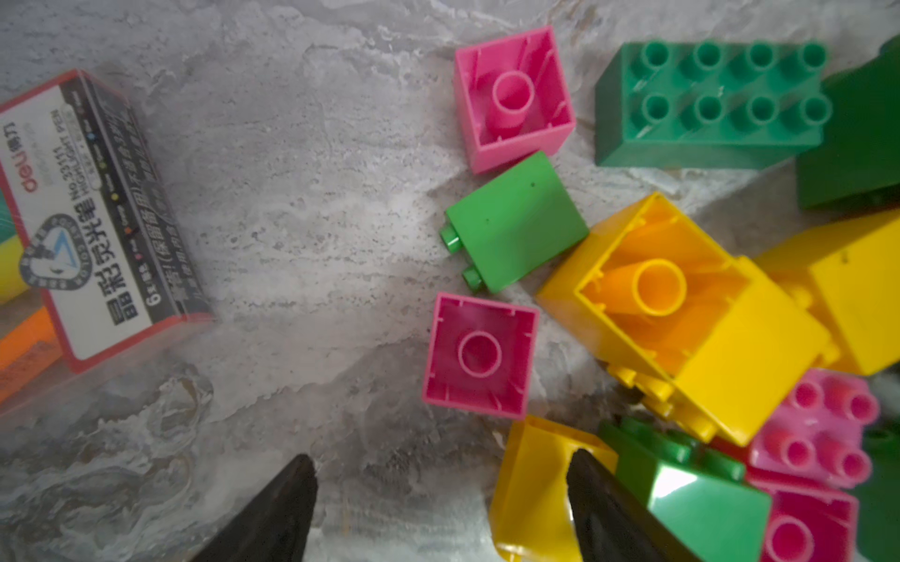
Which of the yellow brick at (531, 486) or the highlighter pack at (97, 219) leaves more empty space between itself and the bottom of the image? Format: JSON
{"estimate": "the highlighter pack"}

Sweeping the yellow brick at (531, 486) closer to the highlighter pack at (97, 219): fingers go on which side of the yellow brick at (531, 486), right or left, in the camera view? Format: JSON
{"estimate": "right"}

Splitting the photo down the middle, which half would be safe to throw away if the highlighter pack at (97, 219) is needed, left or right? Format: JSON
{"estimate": "right"}

